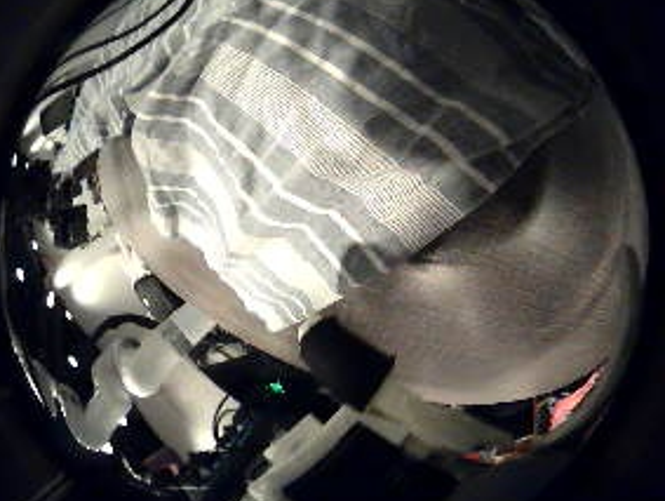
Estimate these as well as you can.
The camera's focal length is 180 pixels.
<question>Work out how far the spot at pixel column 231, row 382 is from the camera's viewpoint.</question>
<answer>Maybe 13.8 in.</answer>
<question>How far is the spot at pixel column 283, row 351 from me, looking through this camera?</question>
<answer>About 7.2 in.</answer>
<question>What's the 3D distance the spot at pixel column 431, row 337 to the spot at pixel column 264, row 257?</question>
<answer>My estimate is 4.3 in.</answer>
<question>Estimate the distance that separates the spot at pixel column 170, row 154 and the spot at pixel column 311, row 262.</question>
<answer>My estimate is 4.1 in.</answer>
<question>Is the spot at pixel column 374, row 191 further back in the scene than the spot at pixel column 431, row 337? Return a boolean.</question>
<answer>False</answer>
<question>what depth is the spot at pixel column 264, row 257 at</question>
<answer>3.6 in.</answer>
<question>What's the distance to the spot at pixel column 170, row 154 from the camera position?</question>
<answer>2.7 in, roughly.</answer>
